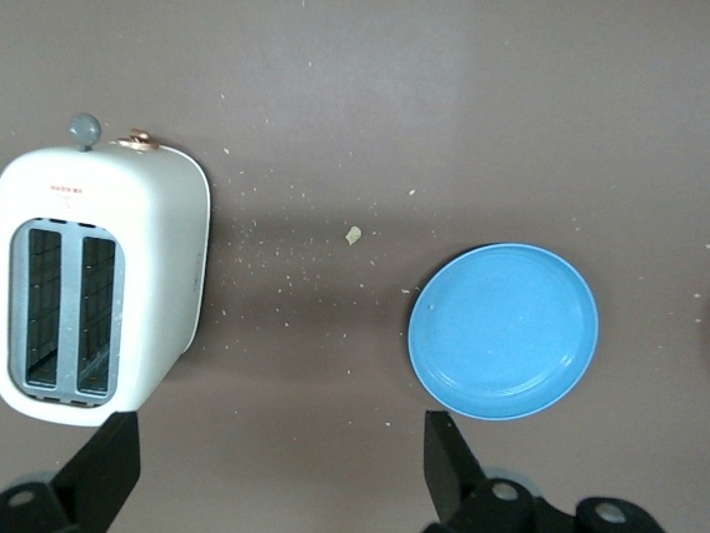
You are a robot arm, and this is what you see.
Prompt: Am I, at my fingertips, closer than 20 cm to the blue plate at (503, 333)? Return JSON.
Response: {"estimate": false}

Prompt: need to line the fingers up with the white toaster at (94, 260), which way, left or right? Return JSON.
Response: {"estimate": "left"}

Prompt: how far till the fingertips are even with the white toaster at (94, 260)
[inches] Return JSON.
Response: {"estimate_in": 8.3}

